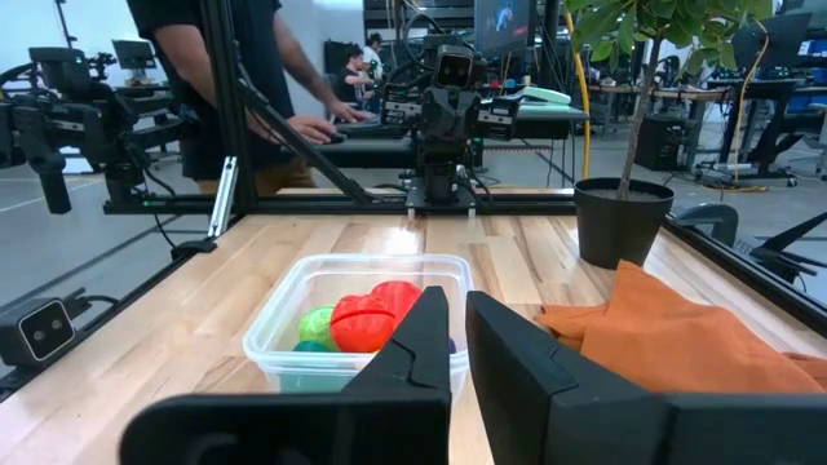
Please say distance from gripper finger tip until the toy tomato near (363, 320). In m, please. Leave out the unit.
Answer:
0.225
Would a 0.4 metres advance of the TCP along its approach vector fall short of the light green toy near (314, 327)?
Answer:
nope
how much left or right till im lined up with the light green toy near (314, 327)
In m, please. Leave out the unit. Count right as positive.
Answer:
-0.093
